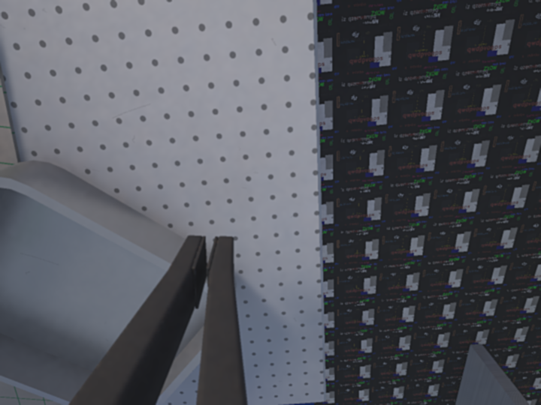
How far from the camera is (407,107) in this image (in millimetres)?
857

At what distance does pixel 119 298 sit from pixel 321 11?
0.824 m

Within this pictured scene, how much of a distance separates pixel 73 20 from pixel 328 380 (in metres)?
1.519

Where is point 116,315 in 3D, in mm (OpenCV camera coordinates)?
(-102, 75, 198)

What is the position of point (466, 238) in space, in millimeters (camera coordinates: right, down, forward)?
(686, 127, 1036)

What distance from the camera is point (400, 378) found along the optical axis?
1323mm

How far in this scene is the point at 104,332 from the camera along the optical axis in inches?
8.02

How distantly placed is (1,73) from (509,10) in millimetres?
1060

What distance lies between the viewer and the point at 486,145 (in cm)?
90.4

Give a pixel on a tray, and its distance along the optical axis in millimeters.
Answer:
(76, 280), 186 millimeters

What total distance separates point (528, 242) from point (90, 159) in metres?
1.350

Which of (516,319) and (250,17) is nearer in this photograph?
(250,17)

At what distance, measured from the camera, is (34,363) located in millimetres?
202

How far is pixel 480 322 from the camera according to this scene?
1.195 metres

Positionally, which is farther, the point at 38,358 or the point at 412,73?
the point at 412,73

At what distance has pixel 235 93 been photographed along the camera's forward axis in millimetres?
148

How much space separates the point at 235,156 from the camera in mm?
161

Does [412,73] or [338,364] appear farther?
[338,364]
